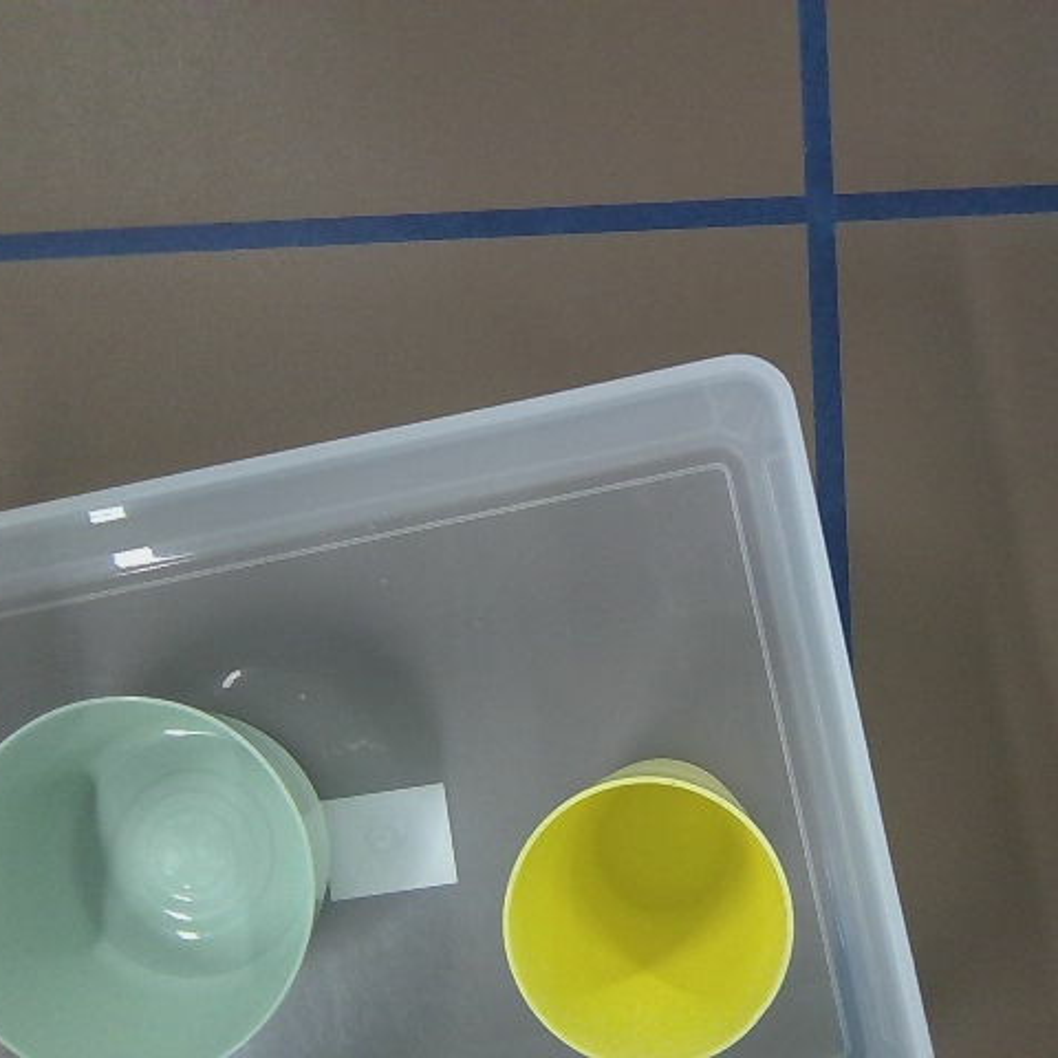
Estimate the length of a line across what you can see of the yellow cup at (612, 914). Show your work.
Actual span ≈ 8.2 cm
Edge pixels: (503, 914), (794, 914)
Apparent span = 794 - 503 = 291 px
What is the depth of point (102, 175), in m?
0.37
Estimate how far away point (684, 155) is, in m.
0.36
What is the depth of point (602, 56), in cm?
36.6
